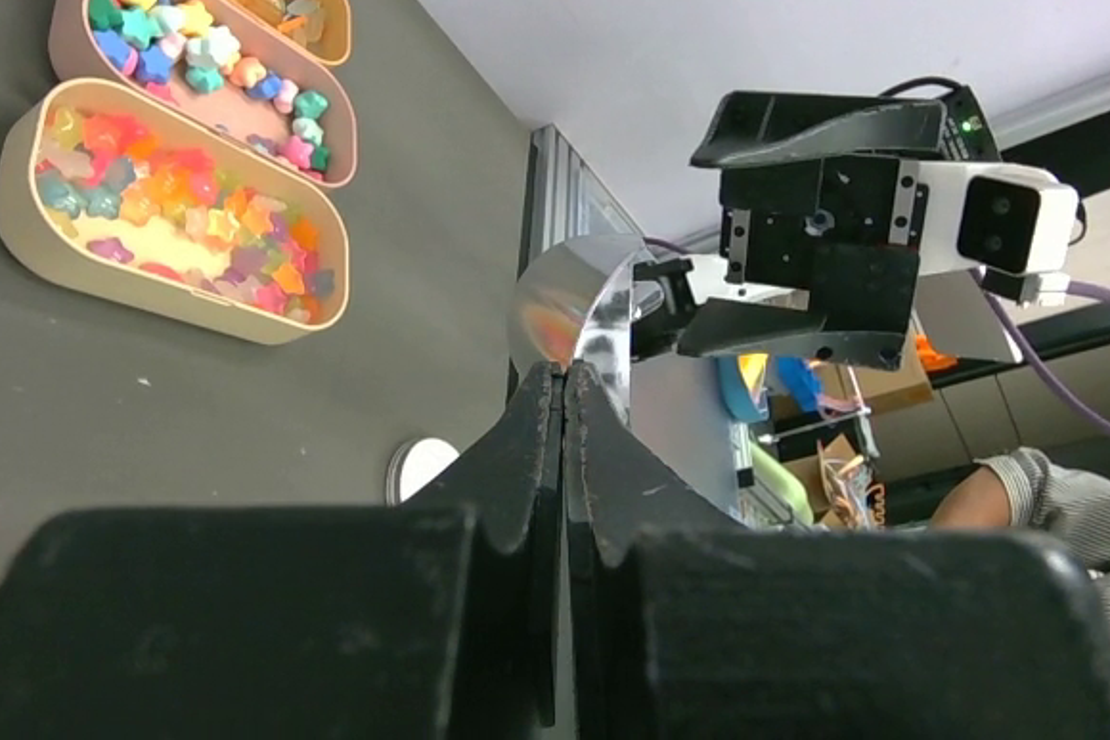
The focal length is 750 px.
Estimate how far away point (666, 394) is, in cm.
97.4
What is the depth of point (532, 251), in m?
0.83
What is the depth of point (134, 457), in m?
0.37
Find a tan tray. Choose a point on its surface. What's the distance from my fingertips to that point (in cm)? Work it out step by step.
Where the fingertips would meet: at (563, 378), depth ≈ 14.9 cm
Tan tray: at (27, 232), depth ≈ 33.1 cm
Ahead = object depth - fingertip depth = 33.1 - 14.9 = 18.2 cm
Right of the fingertips ≈ -23.9 cm
Down from the fingertips ≈ -4.1 cm
Straight-line distance = sqrt(ahead^2 + right^2 + down^2) = sqrt(18.2^2 + (-23.9)^2 + (-4.1)^2) = 30.3 cm
